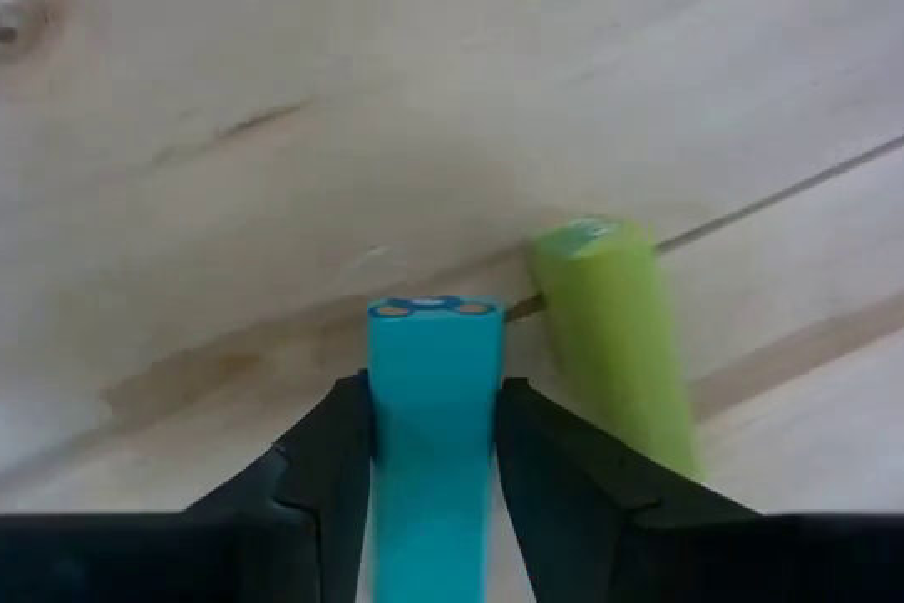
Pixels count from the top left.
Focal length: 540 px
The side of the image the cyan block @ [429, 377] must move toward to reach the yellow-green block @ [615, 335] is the right.
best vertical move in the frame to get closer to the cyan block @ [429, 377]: up
